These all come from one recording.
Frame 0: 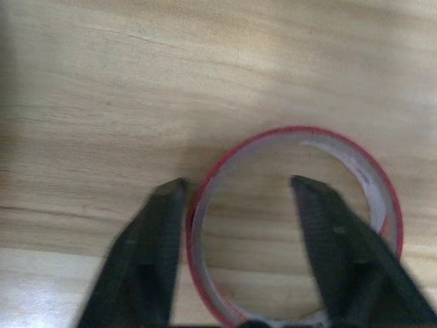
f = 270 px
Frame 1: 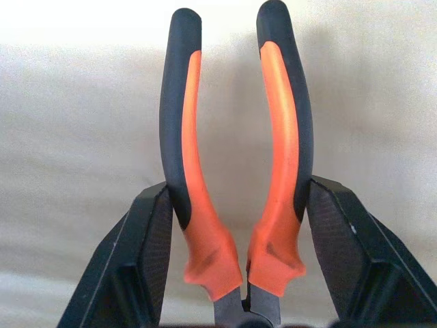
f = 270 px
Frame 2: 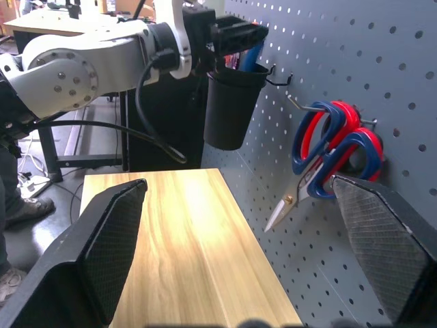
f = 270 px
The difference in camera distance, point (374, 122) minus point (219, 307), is -13 centimetres.
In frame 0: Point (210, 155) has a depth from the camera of 11 centimetres.
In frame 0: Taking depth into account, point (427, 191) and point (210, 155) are 10 centimetres apart.
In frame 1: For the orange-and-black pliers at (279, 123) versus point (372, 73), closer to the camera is the orange-and-black pliers at (279, 123).
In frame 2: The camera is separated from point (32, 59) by 23 centimetres.
